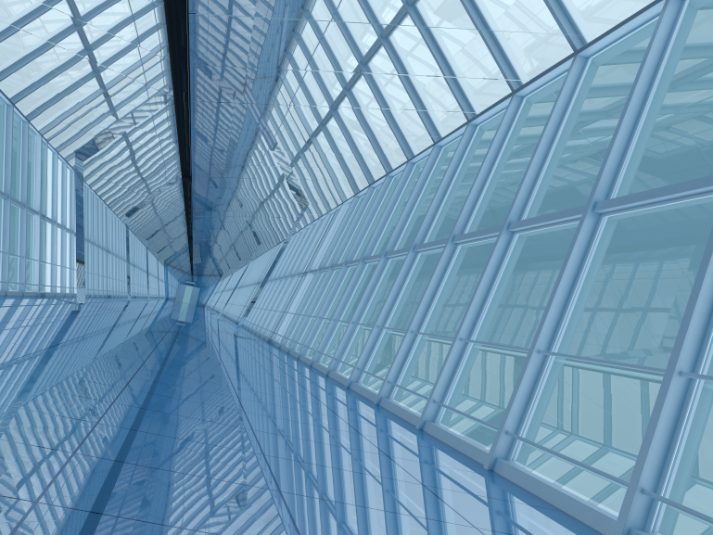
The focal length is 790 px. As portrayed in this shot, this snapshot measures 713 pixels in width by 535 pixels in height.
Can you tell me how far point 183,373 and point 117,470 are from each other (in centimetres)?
548

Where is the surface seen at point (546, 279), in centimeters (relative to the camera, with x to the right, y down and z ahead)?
(732, 35, 3182)

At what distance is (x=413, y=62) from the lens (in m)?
9.70

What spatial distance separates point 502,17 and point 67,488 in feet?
20.8

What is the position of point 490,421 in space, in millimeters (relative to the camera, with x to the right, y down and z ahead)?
(4407, 4845, 28619)

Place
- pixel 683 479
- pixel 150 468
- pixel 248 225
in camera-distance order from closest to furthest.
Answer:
pixel 150 468 < pixel 248 225 < pixel 683 479

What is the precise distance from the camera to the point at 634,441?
119 ft

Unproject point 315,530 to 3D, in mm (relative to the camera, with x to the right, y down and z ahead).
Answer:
(-174, 1043, 3671)

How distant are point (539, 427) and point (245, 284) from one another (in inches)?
721

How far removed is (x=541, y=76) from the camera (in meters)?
10.4

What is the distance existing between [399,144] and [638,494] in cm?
1097

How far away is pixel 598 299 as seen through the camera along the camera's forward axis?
114 ft

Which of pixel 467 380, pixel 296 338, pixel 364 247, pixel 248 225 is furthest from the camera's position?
pixel 248 225

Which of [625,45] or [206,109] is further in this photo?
[625,45]

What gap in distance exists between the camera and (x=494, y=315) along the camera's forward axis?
28.5 m

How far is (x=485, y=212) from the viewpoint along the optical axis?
29879 millimetres

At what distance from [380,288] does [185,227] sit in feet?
39.8

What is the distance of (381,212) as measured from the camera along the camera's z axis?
30773mm

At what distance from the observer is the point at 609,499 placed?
35493 millimetres

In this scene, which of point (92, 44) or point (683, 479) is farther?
point (683, 479)

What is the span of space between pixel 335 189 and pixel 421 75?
11.6 m

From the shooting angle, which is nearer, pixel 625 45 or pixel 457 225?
pixel 457 225

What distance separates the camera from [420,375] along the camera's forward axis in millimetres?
24955
